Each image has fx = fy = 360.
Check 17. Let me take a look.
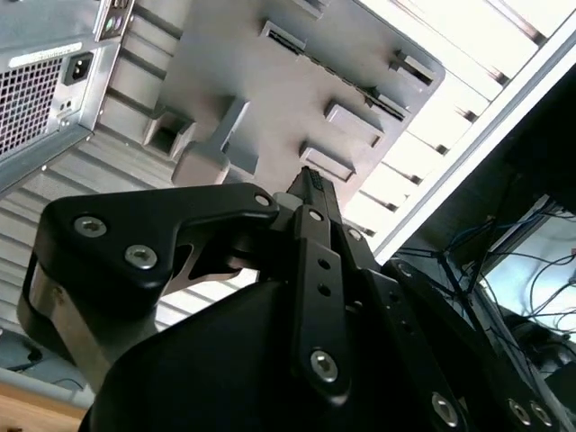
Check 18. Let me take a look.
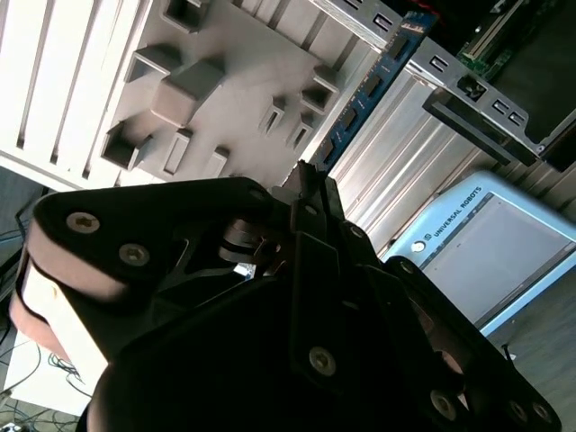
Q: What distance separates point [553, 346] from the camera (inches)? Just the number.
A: 72.1
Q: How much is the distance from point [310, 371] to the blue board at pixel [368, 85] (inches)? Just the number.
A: 5.3
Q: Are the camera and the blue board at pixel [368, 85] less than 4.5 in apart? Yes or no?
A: No
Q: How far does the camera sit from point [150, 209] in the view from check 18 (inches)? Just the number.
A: 3.5
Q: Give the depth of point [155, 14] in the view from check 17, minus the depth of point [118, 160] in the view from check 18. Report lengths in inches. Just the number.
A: -3.7
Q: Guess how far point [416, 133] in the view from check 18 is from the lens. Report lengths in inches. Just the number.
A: 16.3
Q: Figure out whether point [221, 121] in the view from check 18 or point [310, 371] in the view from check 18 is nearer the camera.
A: point [310, 371] in the view from check 18
